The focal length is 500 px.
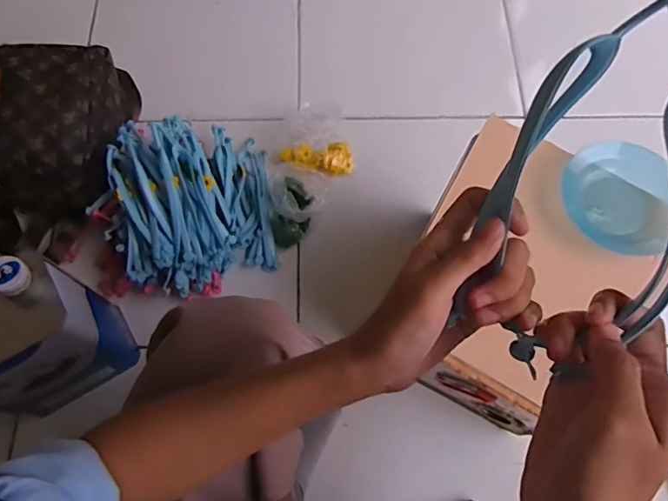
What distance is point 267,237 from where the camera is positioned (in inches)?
30.30

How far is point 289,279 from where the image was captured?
2.566ft

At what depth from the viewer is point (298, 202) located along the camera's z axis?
0.772m

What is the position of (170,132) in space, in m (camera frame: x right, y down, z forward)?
(-0.229, -0.164, 0.691)

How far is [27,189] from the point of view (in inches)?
27.58

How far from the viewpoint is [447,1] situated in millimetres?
1067

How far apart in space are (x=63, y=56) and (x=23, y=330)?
43.6cm

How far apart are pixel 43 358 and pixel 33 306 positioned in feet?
0.186

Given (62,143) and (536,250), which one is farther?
(62,143)

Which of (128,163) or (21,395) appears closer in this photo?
(21,395)

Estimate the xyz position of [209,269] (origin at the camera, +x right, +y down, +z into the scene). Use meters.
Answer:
(-0.180, 0.027, 0.719)

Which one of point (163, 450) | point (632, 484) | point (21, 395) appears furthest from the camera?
point (21, 395)

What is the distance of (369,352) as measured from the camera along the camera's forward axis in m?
0.274

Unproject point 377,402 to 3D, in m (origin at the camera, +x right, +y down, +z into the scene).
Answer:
(0.059, 0.210, 0.703)

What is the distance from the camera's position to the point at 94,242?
0.743m

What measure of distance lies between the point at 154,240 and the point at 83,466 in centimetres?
41.8

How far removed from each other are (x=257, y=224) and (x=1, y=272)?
36.3 cm

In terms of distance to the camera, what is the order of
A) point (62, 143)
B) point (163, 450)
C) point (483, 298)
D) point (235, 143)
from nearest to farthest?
1. point (483, 298)
2. point (163, 450)
3. point (62, 143)
4. point (235, 143)

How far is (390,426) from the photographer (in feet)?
2.285

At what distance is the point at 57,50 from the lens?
2.363 feet

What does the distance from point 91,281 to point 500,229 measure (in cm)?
67.3

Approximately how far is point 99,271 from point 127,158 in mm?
185

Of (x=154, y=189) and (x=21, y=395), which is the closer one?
(x=21, y=395)
